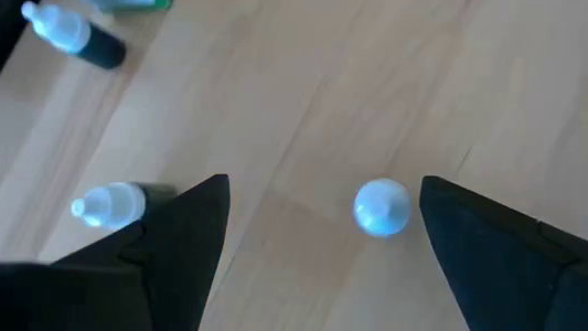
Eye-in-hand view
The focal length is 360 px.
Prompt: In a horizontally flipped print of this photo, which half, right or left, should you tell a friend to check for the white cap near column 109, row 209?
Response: right

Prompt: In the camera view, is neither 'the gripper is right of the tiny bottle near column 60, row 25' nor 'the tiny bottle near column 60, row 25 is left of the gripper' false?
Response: yes

